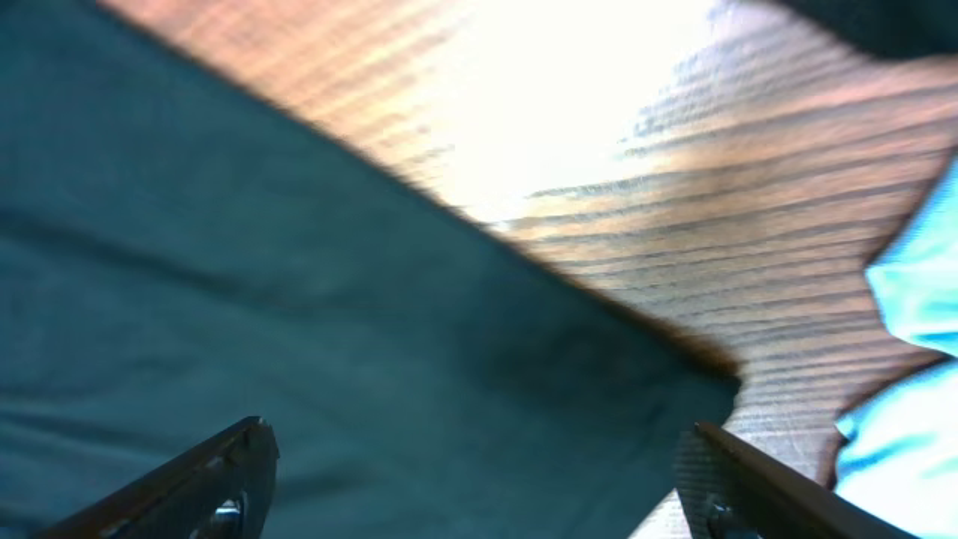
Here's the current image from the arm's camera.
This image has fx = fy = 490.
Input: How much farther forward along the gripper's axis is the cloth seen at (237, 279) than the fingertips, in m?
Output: 0.141 m
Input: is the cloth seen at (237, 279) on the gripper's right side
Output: no
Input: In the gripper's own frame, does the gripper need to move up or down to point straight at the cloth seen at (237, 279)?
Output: down
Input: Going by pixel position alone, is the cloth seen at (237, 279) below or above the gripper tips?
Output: above
